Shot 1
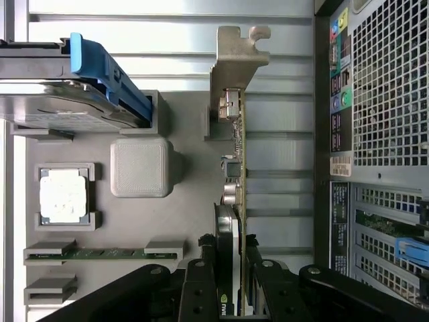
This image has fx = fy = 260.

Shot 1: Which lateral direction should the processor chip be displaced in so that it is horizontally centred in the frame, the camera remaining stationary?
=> Right.
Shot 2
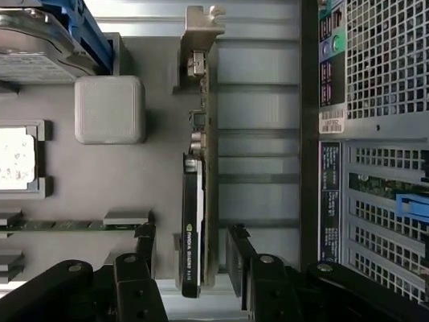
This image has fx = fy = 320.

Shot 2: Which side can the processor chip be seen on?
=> Left.
